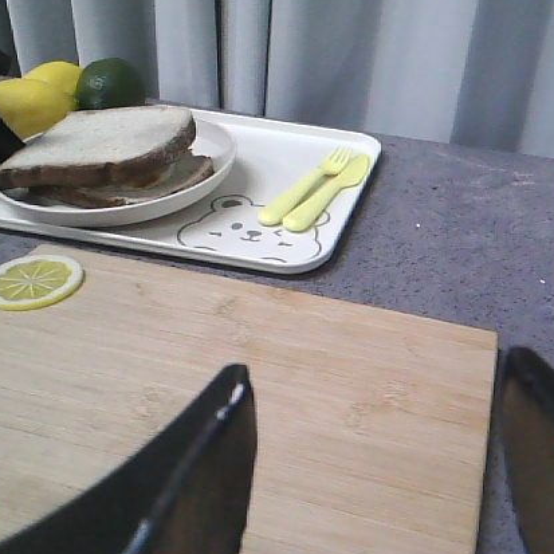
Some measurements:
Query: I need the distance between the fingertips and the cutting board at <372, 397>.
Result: around 255 millimeters
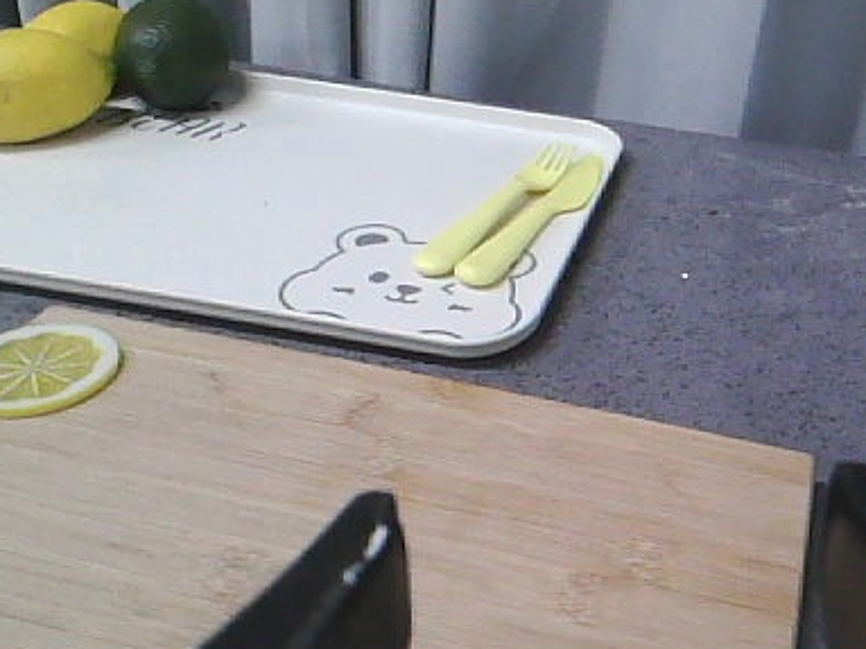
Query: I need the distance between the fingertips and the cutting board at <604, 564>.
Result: around 258 millimeters
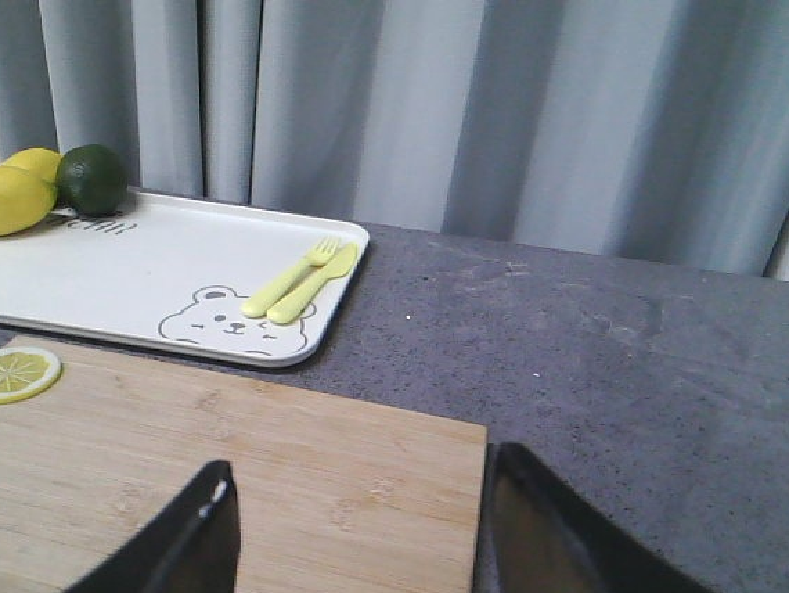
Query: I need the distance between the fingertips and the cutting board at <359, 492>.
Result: around 254 millimeters
